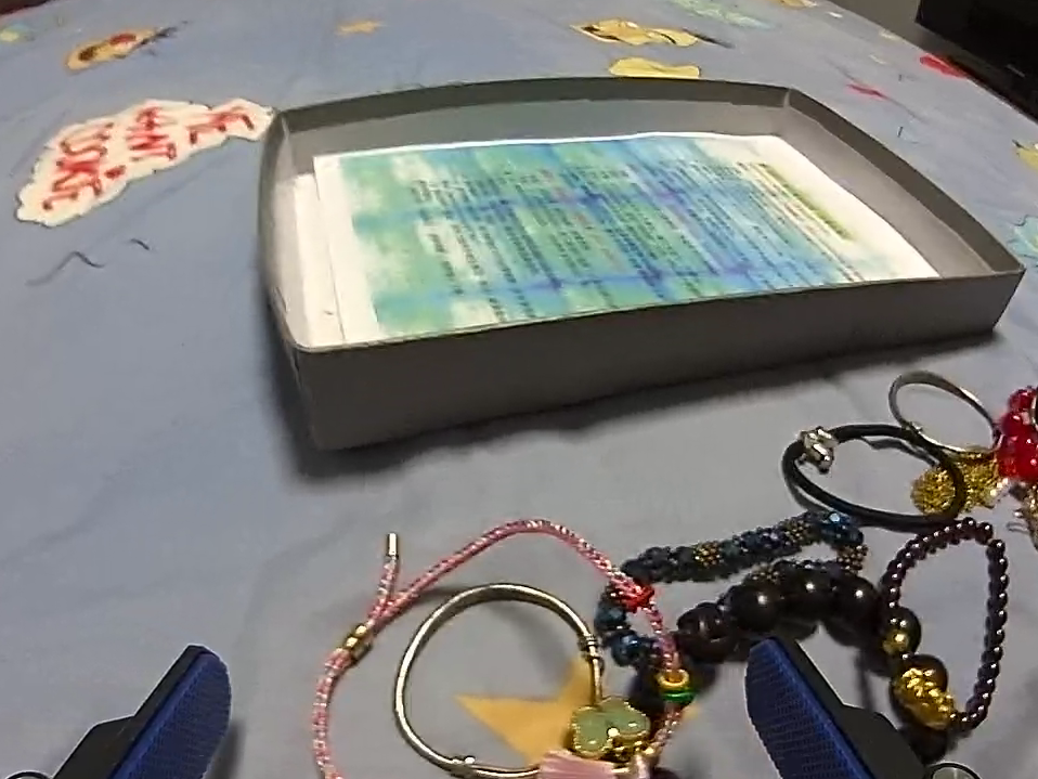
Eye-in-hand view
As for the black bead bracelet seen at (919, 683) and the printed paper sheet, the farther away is the printed paper sheet.
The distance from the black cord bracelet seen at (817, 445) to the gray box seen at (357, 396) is 5 inches.
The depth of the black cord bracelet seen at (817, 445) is 7 inches.
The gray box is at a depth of 7 inches.
